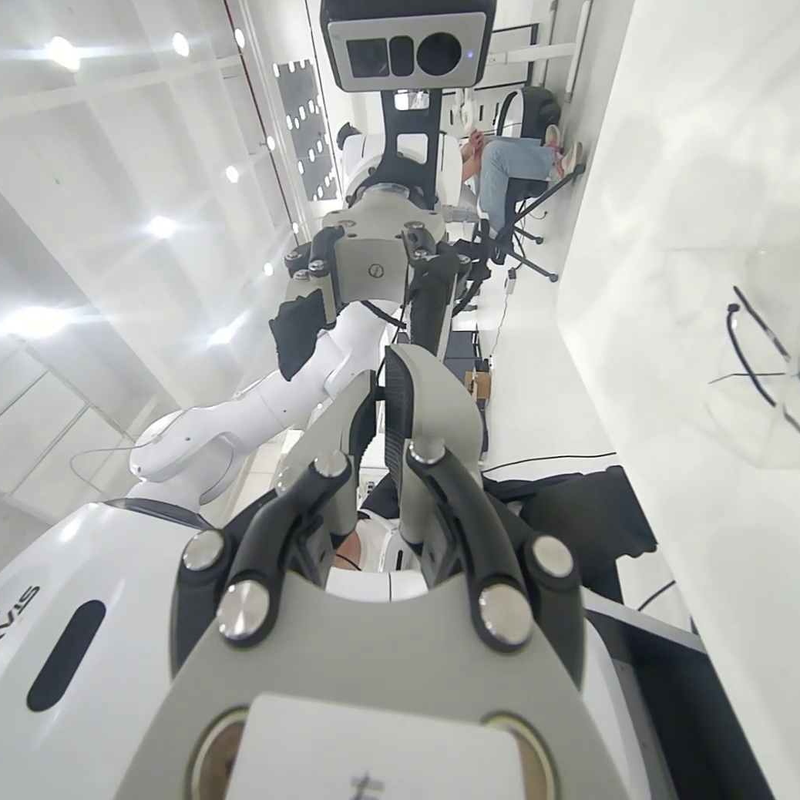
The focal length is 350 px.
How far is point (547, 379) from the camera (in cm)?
241.6
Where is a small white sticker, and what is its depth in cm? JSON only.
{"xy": [302, 748], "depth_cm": 4.4}
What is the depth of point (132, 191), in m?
4.021
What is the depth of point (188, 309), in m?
4.701
